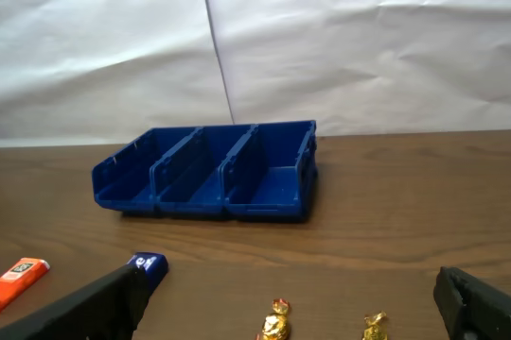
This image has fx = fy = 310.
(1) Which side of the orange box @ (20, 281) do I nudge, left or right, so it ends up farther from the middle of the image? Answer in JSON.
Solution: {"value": "right"}
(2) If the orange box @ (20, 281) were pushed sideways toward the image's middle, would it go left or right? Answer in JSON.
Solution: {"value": "right"}
